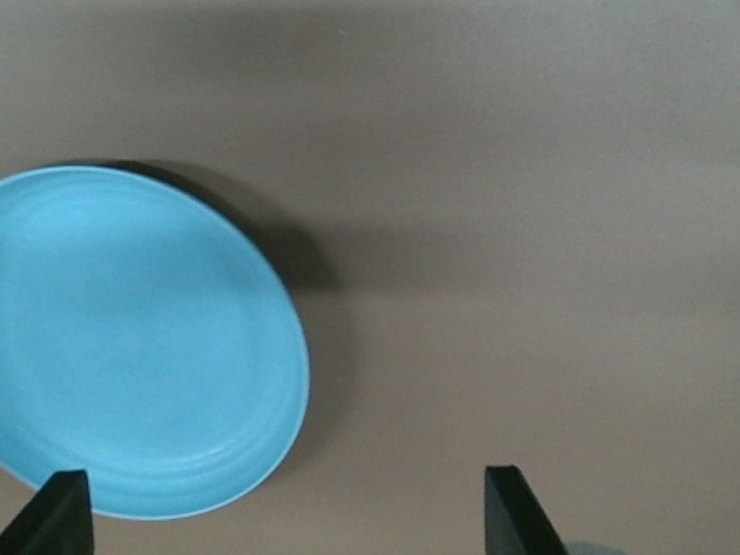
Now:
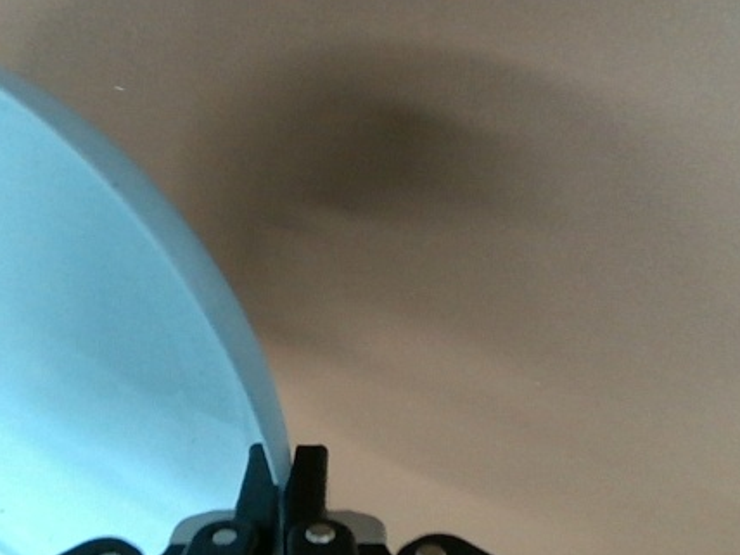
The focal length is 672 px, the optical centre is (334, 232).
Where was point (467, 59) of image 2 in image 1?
[125, 49]
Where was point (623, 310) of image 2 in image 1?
[307, 212]
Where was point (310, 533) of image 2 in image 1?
on the gripper
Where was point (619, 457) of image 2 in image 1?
[363, 348]
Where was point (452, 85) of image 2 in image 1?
[122, 72]
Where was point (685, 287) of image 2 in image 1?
[339, 177]
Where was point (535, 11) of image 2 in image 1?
[156, 0]
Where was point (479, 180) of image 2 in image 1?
[168, 142]
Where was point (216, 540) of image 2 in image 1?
on the gripper
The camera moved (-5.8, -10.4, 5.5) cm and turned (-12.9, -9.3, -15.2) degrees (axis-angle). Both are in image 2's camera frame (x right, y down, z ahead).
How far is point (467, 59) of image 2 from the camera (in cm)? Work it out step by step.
Same point in image 1: (125, 49)
Lens distortion: small
Corrected for the turn = (125, 49) rotated by (12.9, 9.3, 15.2) degrees = (303, -156)
Shift in y = -156 - 59 = -215 px
Pixels from centre = -156 - 232 = -388 px
Depth = (focal length * move down - pixels from centre * move ahead) / shift = (672 * (-10.4) - (-388) * 5.5) / (-215) = (-6988.8 - (-2134)) / (-215) = -4854.8 / (-215) = 22.6 cm
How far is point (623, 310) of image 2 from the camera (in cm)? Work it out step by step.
Same point in image 1: (307, 212)
Lens distortion: small
Corrected for the turn = (307, 212) rotated by (12.9, 9.3, 15.2) degrees = (444, 66)
Shift in y = 66 - 310 = -244 px
Pixels from centre = 66 - 232 = -166 px
Depth = (focal length * move down - pixels from centre * move ahead) / shift = (672 * (-10.4) - (-166) * 5.5) / (-244) = (-6988.8 - (-913)) / (-244) = -6075.8 / (-244) = 24.9 cm
